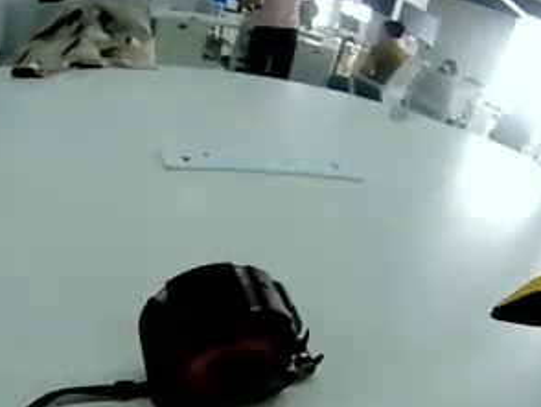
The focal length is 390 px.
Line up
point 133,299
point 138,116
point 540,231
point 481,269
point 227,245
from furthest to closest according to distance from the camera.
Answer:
point 540,231 → point 138,116 → point 481,269 → point 227,245 → point 133,299

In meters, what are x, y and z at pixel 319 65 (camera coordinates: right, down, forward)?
(0.482, -1.362, 3.648)

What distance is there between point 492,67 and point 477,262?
559.8cm

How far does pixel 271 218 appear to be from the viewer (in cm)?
41.5

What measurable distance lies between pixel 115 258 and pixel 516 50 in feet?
20.039

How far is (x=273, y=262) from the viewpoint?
0.349 meters

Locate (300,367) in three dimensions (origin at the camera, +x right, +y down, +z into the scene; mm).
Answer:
(21, 106, 239)

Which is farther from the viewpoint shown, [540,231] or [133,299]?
[540,231]

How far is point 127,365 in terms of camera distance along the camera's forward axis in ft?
0.714

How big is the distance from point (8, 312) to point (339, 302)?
0.873 ft

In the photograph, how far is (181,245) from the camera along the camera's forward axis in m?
0.335

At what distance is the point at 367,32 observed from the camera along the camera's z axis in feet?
12.759

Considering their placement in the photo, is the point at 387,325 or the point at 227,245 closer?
the point at 387,325

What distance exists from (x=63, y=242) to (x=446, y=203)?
1.885 feet

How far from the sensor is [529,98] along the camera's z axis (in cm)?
429.6

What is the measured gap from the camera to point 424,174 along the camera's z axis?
718 mm

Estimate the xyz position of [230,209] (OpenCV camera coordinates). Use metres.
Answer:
(-0.042, 0.006, 0.411)

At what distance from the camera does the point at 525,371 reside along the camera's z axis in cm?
30.8

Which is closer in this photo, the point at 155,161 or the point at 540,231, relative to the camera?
the point at 155,161

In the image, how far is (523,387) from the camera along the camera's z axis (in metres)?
0.287

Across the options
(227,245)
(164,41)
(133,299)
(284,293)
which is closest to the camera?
(284,293)

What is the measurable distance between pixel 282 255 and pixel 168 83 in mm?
579

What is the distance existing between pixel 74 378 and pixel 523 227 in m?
0.796
